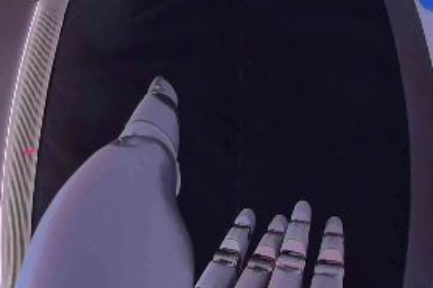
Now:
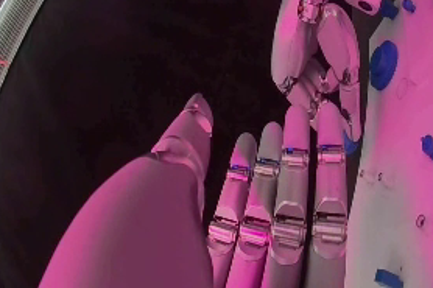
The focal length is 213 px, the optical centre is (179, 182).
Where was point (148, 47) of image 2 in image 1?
[161, 71]
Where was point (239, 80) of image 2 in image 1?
[262, 58]
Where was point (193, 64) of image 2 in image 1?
[211, 66]
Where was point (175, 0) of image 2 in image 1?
[170, 12]
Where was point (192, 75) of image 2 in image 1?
[214, 78]
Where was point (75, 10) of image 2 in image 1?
[80, 71]
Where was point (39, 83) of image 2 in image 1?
[70, 155]
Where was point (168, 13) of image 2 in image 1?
[169, 28]
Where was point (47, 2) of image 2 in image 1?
[52, 77]
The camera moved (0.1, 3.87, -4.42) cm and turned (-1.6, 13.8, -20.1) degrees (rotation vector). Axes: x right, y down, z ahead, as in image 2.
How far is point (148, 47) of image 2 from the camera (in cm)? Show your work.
Same point in image 1: (161, 71)
Lens distortion: too large to triangulate
Depth ≈ 76.1 cm
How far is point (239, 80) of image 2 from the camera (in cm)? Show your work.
Same point in image 1: (262, 58)
Lens distortion: too large to triangulate
Depth ≈ 66.9 cm
